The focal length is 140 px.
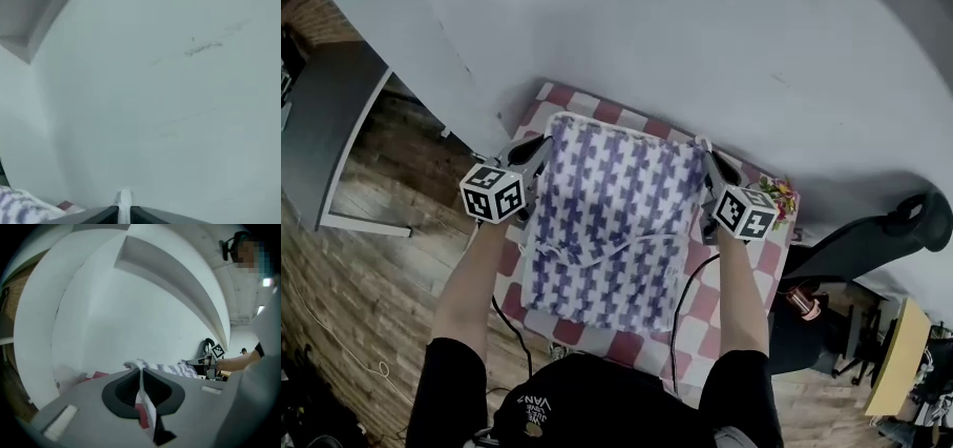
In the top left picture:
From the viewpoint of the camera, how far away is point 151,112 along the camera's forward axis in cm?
23.9

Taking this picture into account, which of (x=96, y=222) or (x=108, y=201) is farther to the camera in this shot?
(x=108, y=201)

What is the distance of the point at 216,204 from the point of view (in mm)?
188

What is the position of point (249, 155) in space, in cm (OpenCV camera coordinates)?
(15.0, 5.3, 16.5)

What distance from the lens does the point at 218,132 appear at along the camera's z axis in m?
0.187

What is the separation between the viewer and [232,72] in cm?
17.2

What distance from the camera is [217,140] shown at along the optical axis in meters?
0.188

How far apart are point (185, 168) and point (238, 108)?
119 millimetres

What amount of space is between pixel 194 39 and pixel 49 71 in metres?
0.428

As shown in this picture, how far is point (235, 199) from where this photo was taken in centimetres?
17.3

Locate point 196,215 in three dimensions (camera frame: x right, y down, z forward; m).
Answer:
(0.105, 0.177, 0.204)

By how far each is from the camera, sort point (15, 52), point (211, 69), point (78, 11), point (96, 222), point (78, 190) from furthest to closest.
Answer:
point (15, 52) > point (78, 190) > point (78, 11) > point (211, 69) > point (96, 222)

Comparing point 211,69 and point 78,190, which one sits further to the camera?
point 78,190

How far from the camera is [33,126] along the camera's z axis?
0.463 metres

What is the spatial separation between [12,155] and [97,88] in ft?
1.364

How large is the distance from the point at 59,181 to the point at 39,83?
0.406m

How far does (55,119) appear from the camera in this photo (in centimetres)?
42.7

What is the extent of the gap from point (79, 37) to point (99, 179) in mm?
363

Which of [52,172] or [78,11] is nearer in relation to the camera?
[78,11]

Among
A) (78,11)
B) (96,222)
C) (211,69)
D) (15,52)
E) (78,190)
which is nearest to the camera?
(96,222)

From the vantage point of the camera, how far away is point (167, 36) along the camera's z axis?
210mm

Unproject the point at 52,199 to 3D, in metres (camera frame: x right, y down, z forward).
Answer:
(-0.351, 0.344, 0.430)
